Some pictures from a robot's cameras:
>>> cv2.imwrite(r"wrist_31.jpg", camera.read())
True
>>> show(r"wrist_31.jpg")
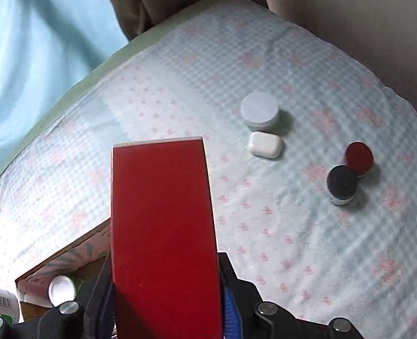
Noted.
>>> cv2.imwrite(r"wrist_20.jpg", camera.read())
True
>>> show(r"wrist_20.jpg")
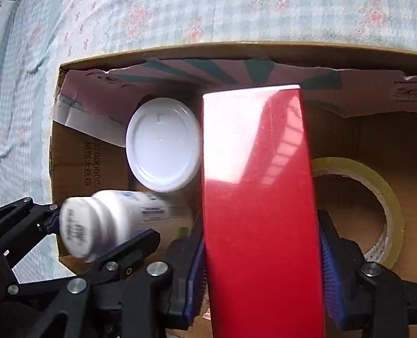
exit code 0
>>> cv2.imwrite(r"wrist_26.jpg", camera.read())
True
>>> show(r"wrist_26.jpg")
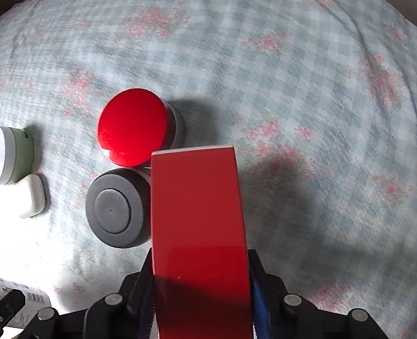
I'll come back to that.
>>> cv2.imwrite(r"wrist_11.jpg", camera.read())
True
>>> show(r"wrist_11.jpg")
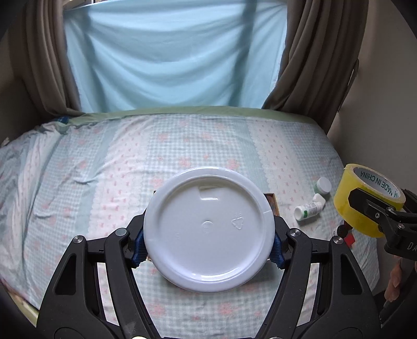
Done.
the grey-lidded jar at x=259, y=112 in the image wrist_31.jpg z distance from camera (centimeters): 44.7
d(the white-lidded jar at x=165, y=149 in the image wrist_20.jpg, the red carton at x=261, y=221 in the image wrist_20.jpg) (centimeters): 11.5
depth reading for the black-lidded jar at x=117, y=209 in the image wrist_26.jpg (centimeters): 14.3
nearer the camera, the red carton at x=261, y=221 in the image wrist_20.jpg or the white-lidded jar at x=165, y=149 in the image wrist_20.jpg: red carton
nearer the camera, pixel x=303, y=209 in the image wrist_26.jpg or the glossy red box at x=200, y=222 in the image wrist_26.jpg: glossy red box at x=200, y=222 in the image wrist_26.jpg
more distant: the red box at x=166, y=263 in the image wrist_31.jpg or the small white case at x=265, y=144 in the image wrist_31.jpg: small white case
